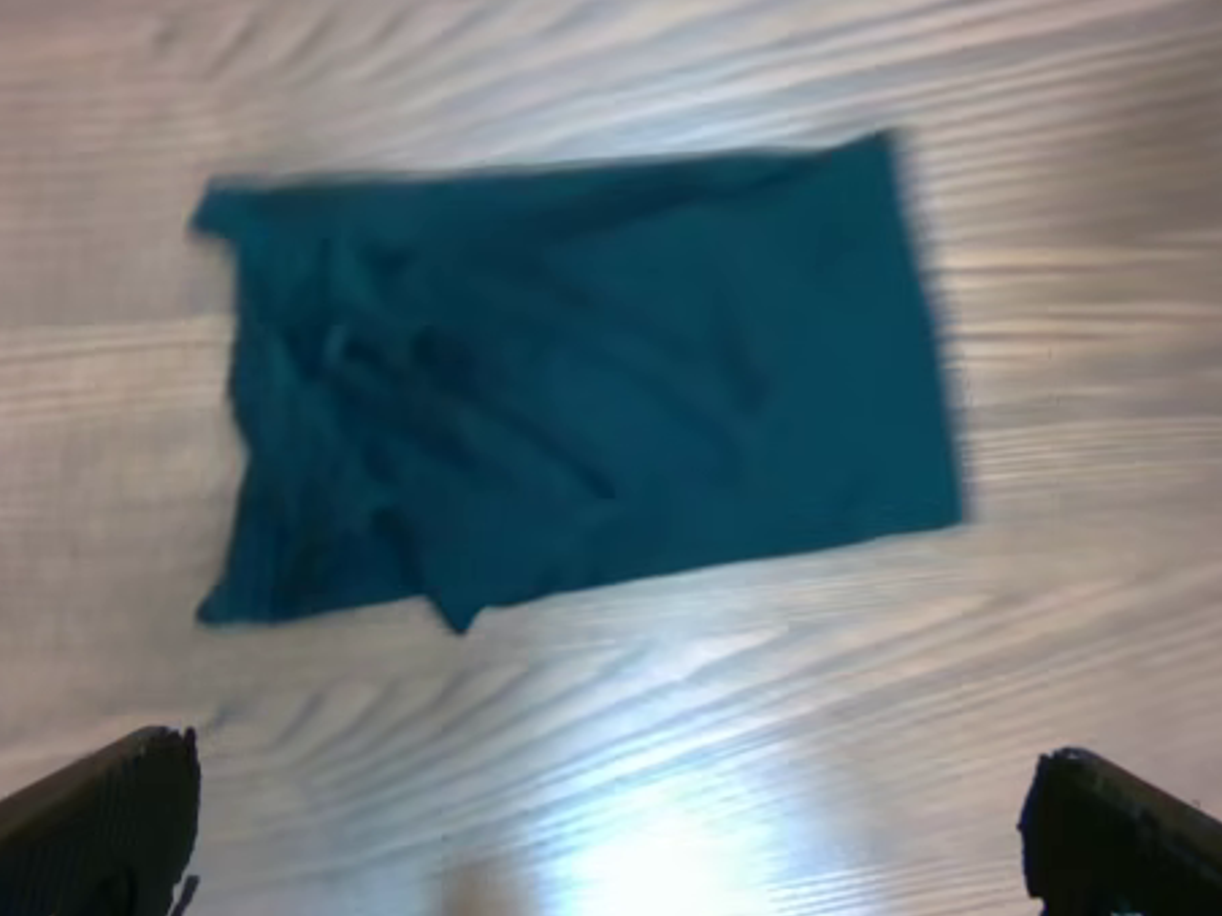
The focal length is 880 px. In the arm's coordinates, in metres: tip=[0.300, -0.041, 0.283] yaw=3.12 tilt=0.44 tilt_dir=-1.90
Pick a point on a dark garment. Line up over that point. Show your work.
Dark garment: pixel (589, 369)
Where the gripper would land: (522, 524)
Error right in the image ≈ 0.028 m
Error up in the image ≈ 0.067 m
Image right, in the arm's axes = (cos(yaw), sin(yaw)) = (cos(3.12), sin(3.12)) = (-1.000, 0.022)
Image up, in the arm's axes = (-sin(yaw), cos(yaw)) = (-0.022, -1.000)
Move = error right · image right + error up · image up = 0.028 · (-1.000, 0.022) + 0.067 · (-0.022, -1.000) = (-0.029, -0.066) m
Target = tip + move = (0.300, -0.041) + (-0.029, -0.066) = (0.271, -0.107) m
Length of the move = √((-0.029)² + (-0.066)²) = 0.072 m
Already lined up (within 0.02 m)? 0.072 ≥ 0.02, so no
